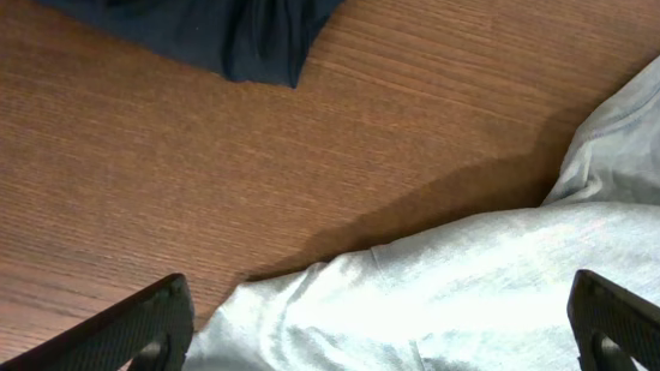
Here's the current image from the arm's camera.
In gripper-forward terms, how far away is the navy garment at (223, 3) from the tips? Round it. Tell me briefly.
14 centimetres forward.
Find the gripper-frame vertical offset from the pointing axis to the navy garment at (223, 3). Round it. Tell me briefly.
The gripper should go 6 centimetres up.
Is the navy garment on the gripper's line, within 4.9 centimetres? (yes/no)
No.
